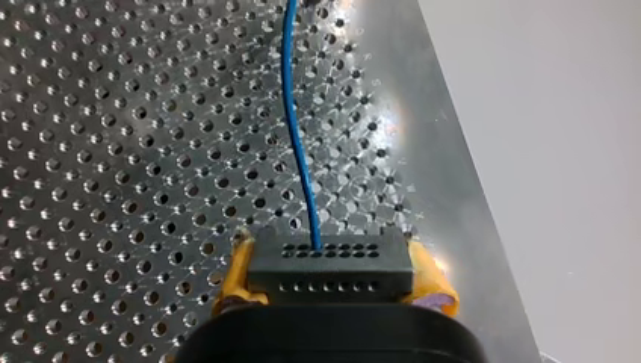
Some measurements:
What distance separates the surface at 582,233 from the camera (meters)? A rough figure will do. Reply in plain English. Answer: The camera is separated from the surface at 582,233 by 0.32 m.
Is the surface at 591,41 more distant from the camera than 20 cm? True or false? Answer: true
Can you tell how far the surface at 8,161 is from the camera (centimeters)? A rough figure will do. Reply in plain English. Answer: The depth of the surface at 8,161 is 29 cm.
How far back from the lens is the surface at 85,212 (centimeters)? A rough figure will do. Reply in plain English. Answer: From where the picture was taken, the surface at 85,212 is about 29 cm away.
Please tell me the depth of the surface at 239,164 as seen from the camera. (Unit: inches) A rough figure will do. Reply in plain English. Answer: The estimated depth of the surface at 239,164 from the camera is 12 in.
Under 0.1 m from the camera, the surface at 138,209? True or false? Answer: false
